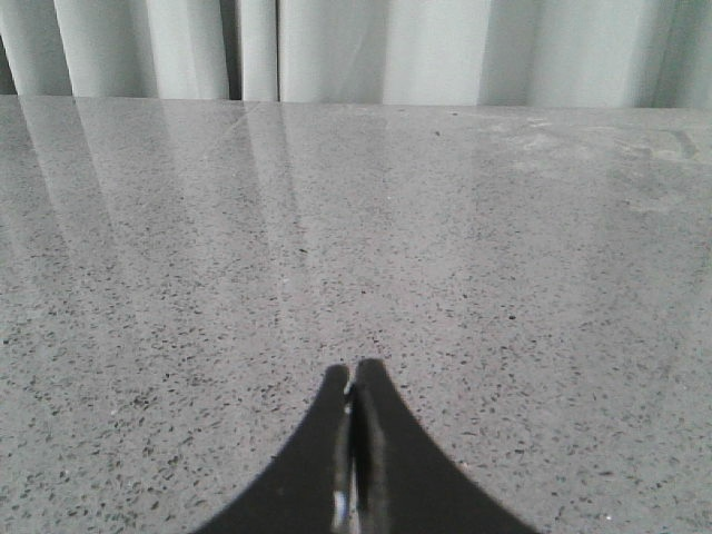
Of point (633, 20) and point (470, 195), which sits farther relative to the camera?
point (633, 20)

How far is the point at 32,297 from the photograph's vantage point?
0.935 feet

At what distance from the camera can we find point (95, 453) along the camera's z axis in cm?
19.6

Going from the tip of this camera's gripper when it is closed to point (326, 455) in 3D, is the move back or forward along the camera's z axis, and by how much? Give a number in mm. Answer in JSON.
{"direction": "back", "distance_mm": 38}

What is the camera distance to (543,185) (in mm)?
416

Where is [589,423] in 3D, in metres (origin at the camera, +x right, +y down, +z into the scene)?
(0.089, 0.063, 0.207)

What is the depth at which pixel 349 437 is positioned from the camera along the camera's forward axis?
0.086 metres

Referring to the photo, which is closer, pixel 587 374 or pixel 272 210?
pixel 587 374

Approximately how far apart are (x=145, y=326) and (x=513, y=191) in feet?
0.893

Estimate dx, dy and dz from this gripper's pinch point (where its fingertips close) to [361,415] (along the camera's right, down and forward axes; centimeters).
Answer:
(-0.2, -0.5, -2.6)

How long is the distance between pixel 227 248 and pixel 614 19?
494 mm

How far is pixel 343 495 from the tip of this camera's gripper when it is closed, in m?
0.046

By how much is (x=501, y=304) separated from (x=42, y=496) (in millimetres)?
207

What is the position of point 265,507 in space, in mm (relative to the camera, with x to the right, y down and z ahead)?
(-10, 30, 66)

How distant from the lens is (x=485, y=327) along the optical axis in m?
0.259

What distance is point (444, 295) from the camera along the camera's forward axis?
0.930 ft

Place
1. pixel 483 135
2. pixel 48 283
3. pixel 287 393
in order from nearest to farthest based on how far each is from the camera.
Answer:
pixel 287 393, pixel 48 283, pixel 483 135

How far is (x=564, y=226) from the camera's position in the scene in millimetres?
353

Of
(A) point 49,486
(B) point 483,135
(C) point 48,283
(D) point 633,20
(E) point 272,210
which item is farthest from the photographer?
(D) point 633,20

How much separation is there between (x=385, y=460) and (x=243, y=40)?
619 mm

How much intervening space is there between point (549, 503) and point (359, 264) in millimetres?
166

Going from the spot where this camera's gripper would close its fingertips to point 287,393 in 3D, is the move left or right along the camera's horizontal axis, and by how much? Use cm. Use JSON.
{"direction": "left", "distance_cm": 2.9}

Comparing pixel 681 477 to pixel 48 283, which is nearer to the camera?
pixel 681 477

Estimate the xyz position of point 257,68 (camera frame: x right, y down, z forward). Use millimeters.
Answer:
(-109, -214, 633)

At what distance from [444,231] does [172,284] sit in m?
0.167

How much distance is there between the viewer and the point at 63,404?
0.712 ft

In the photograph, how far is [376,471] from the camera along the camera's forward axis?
3.00 inches
